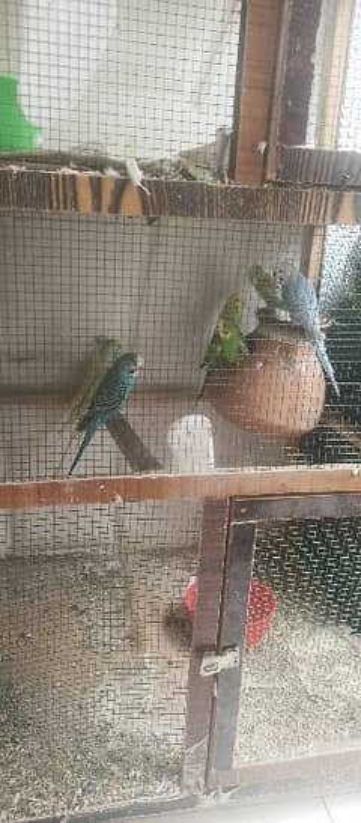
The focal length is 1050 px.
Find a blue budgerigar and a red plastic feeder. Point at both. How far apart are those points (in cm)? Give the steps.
Blue budgerigar: at (307, 318), depth ≈ 141.6 cm
Red plastic feeder: at (253, 614), depth ≈ 152.9 cm
Gap across the image ≈ 42.7 cm
Depth gap = 152.9 - 141.6 = 11.3 cm
Distance = sqrt(gap across the image^2 + depth gap^2) = sqrt(42.7^2 + 11.3^2) = 44.2 cm
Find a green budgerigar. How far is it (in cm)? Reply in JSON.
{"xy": [226, 337], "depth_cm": 148.9}
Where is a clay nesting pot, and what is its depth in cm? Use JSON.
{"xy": [271, 384], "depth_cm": 142.7}
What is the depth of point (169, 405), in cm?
168.0
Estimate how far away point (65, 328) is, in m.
1.654
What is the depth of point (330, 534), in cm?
157.3
